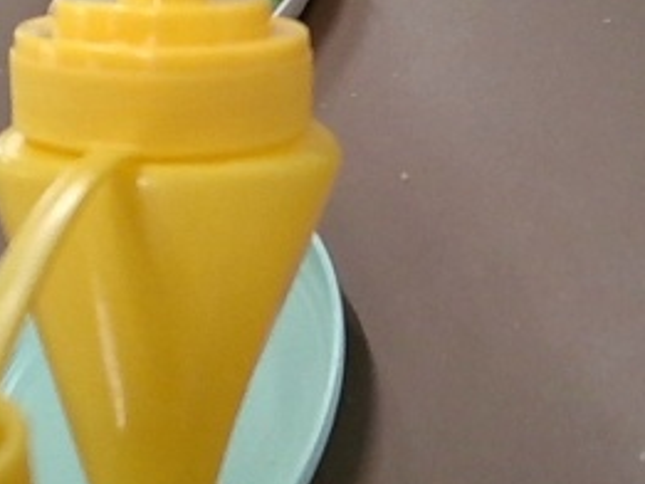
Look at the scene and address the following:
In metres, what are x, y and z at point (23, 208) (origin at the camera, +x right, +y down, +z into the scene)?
(-0.037, -0.004, 0.114)

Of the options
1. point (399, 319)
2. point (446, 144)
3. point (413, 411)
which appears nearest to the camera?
point (413, 411)

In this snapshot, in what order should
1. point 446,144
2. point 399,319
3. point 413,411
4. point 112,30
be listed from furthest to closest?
point 446,144 > point 399,319 > point 413,411 > point 112,30

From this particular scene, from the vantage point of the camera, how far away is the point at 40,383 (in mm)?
380

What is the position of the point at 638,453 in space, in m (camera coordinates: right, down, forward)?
(0.087, 0.058, 0.276)

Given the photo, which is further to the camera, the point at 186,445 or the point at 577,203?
the point at 577,203

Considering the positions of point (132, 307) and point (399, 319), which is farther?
point (399, 319)

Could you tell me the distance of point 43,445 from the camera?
35.8 centimetres

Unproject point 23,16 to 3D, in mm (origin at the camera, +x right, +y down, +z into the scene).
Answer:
(-205, -155, 635)

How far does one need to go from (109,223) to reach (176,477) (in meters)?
0.04

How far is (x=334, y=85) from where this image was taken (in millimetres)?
434

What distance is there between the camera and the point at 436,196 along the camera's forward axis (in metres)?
0.37

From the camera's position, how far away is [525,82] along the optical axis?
0.38m

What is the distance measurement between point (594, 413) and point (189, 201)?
207 millimetres

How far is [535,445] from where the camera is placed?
290 millimetres

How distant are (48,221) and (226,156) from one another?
0.02 metres

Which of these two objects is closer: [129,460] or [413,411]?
[129,460]

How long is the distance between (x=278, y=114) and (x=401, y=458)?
210 millimetres

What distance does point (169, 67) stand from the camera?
0.11 m

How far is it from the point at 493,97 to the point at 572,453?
0.15m

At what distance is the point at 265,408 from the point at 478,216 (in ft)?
0.34

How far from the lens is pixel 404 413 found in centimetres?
31.7

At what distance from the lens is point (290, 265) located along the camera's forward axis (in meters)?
0.12
